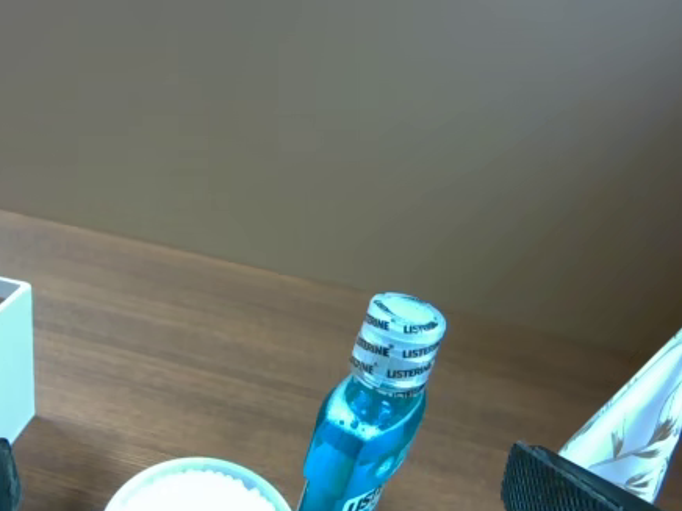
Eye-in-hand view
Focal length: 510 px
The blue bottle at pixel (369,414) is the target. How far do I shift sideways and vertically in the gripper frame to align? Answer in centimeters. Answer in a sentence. The alignment correction needed for the blue bottle at pixel (369,414) in the gripper frame is 3.7 cm right and 6.1 cm down.
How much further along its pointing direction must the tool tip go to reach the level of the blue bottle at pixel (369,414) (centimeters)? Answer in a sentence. Along where the gripper points, the separation between its tips and the blue bottle at pixel (369,414) is 8.9 cm.
